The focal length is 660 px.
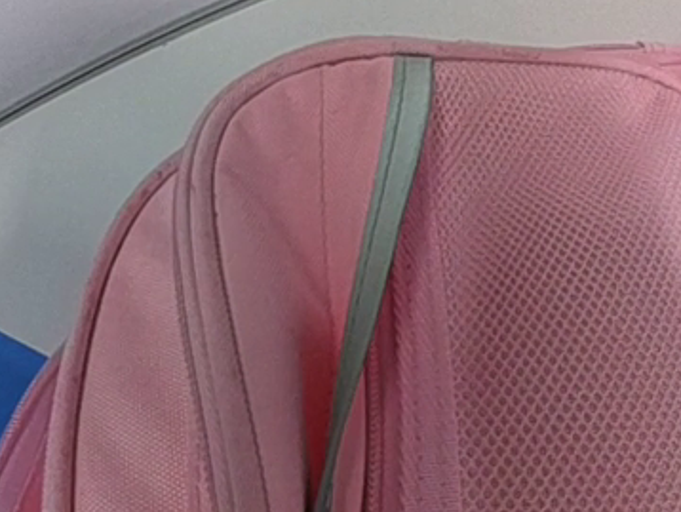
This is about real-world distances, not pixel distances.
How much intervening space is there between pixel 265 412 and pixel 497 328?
8.4cm

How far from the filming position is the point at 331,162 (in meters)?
0.15

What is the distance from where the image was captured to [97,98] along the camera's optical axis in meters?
0.54

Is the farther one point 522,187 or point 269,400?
point 522,187

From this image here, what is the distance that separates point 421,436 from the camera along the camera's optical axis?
0.15 metres

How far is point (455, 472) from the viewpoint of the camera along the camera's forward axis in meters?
0.15

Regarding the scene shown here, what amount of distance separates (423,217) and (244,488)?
0.10m

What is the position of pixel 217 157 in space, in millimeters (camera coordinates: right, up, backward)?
(-24, 20, -129)

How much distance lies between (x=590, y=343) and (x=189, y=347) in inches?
4.21

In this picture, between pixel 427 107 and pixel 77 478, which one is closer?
pixel 77 478

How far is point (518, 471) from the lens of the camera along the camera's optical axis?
150 millimetres

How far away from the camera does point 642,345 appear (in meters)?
0.16

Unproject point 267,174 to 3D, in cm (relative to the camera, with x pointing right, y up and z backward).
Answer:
(-1.6, 1.8, -14.0)

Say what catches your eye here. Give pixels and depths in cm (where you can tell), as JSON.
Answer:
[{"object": "grey strip", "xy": [377, 275]}, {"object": "bag", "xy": [607, 389], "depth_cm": 15.6}]

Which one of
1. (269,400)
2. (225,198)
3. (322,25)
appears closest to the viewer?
(269,400)

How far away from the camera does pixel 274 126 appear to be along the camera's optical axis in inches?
5.63

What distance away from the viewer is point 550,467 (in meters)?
0.15

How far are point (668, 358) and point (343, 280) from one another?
0.294 feet
